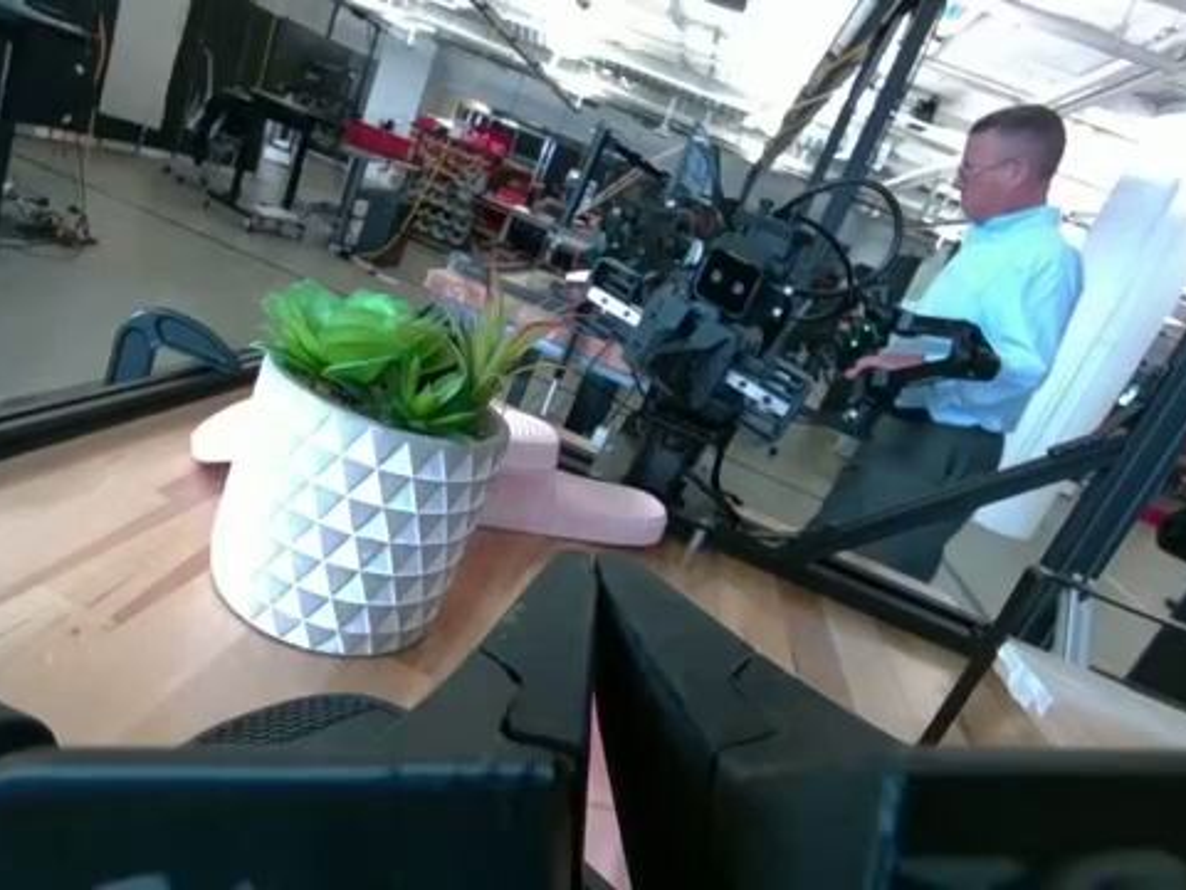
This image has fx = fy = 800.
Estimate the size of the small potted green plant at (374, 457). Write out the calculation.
Real size ≈ 17.6 cm
Edge pixels: (330, 651), (409, 307)
Apparent size = √((409 − 330)² + (651 − 307)²) = 353 px
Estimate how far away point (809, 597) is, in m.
0.709
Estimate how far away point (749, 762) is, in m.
0.056
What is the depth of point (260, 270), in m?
4.575
